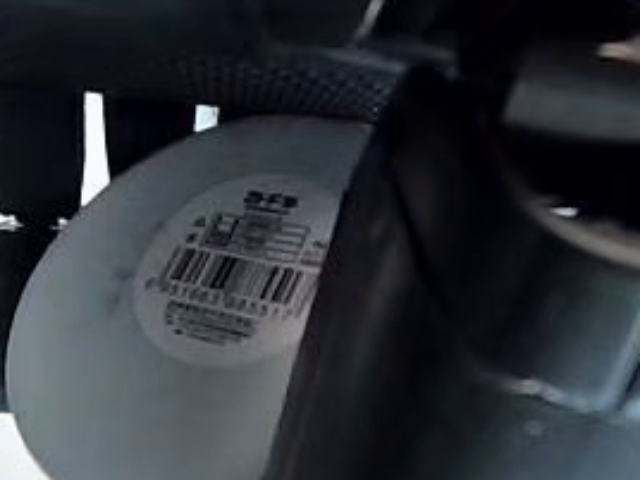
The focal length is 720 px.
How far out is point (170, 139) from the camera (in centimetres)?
12.2

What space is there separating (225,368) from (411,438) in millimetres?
43

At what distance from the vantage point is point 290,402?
0.067 meters

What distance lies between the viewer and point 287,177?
0.105 m

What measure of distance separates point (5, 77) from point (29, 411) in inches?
1.81

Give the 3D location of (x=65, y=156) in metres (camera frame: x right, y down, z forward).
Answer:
(-0.045, -0.015, 0.127)

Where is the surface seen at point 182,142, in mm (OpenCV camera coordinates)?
(-22, -16, 115)

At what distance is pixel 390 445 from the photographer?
0.179 ft

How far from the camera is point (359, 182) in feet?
0.203

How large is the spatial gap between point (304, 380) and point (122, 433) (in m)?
0.039

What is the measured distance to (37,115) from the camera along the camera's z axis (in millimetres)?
117

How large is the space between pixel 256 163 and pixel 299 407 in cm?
5.1

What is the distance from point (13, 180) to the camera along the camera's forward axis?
13.0cm

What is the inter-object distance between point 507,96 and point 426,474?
0.028 meters

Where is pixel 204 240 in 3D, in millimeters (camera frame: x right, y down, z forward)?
(-17, 0, 103)

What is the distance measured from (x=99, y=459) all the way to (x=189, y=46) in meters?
0.059

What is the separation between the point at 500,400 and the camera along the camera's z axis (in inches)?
1.92

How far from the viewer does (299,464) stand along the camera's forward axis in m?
0.064
